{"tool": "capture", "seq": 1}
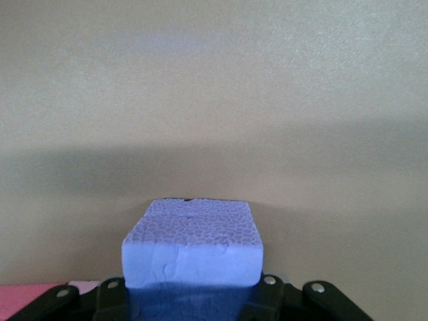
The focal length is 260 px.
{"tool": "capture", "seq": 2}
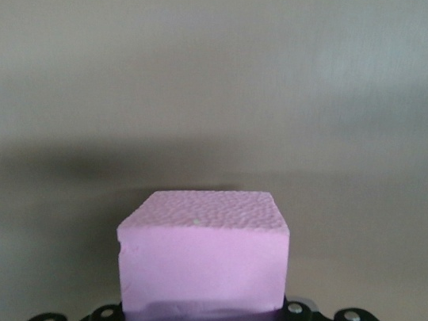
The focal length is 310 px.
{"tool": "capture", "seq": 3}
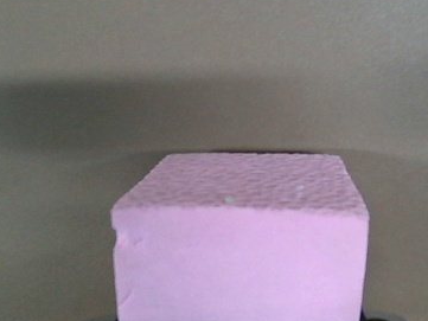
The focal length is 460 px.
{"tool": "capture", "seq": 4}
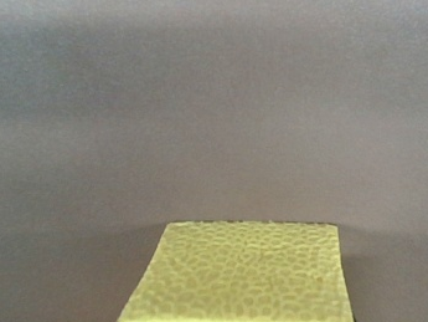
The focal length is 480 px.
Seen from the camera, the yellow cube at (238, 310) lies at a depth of 118 mm.
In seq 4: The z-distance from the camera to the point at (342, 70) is 147 mm.
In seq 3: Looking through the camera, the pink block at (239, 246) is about 103 mm away.
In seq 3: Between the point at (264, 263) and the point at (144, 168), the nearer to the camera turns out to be the point at (264, 263).
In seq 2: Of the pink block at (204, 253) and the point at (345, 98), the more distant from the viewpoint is the point at (345, 98).
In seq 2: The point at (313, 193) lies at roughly 216 mm from the camera.
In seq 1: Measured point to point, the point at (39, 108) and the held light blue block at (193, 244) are 129 mm apart.
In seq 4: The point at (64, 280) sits 185 mm from the camera.
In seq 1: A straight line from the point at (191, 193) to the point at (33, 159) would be 102 mm long.
